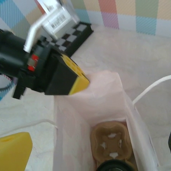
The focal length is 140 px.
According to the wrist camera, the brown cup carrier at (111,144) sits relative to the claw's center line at 242 mm down.
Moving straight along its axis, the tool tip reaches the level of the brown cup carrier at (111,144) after 206 mm.
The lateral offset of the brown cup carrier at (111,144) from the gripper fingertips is 32 mm right.
